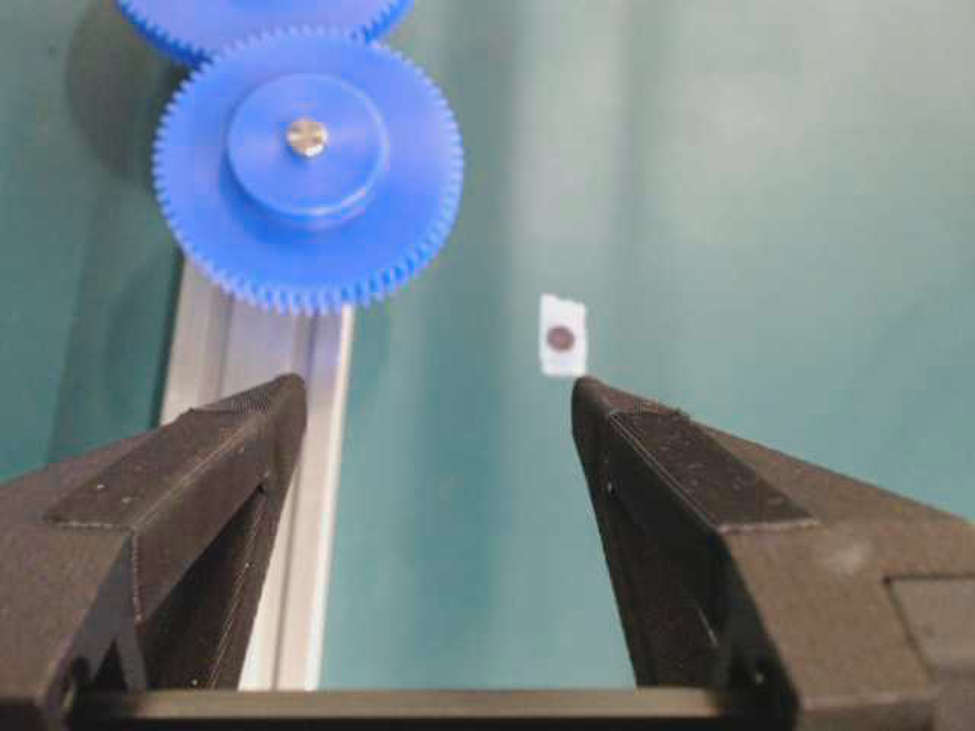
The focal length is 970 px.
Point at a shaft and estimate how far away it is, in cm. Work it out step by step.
Pixel: (306, 137)
Edge pixels: (286, 133), (326, 143)
Size in pixels = sqrt((326 - 286)^2 + (143 - 133)^2) = 41 px
Physical size: about 1.3 cm
Distance = focal length * physical size / size in pixels = 970 * 1.3 / 41 = 30.8 cm
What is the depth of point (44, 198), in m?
0.37
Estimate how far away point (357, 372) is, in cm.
36.2
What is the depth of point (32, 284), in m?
0.36
